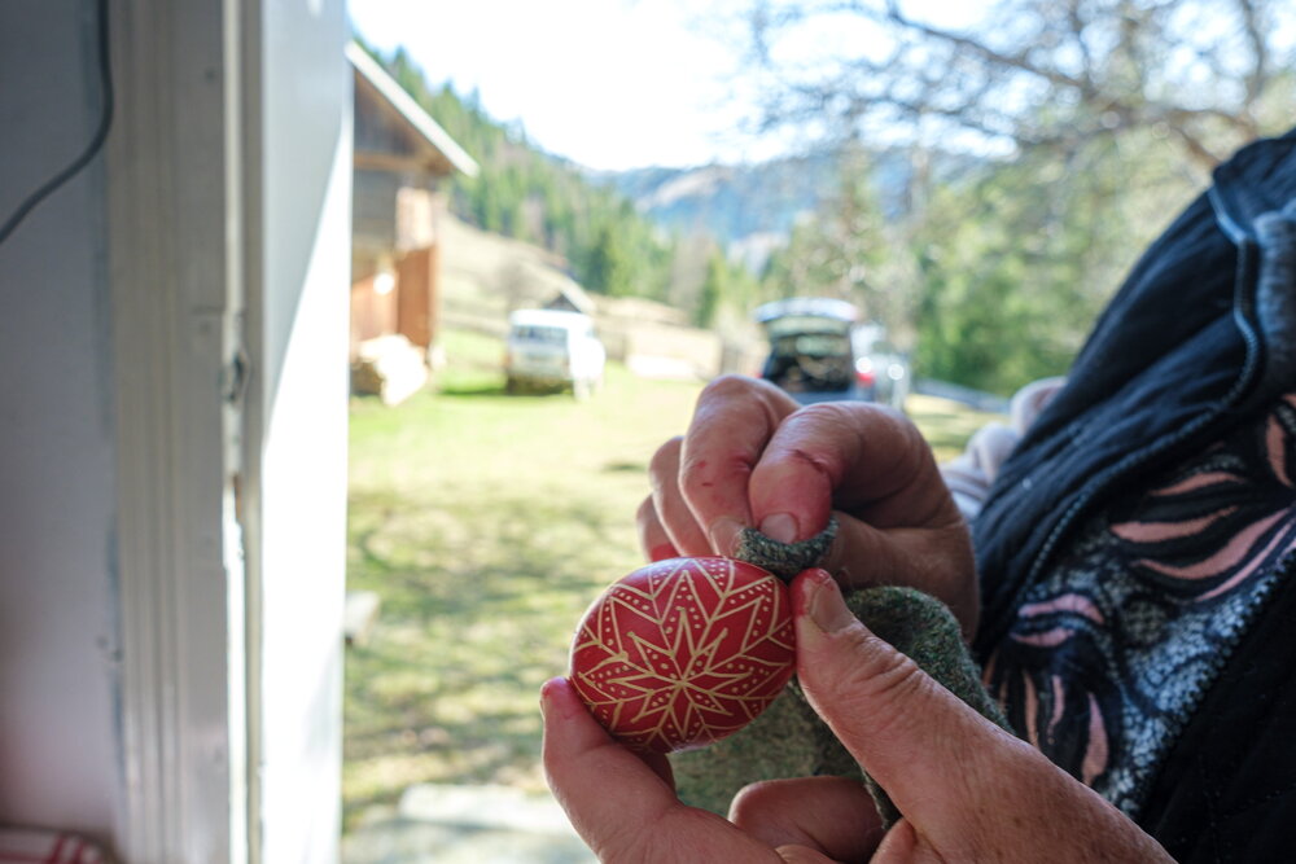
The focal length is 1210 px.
### With the gripper opened to 8 centimetres, will the red painted egg located at (683, 650) fit between the fingers?
yes

### Checking: how far is the red painted egg located at (683, 650) from my camera right now?
Approximately 29.6 centimetres.

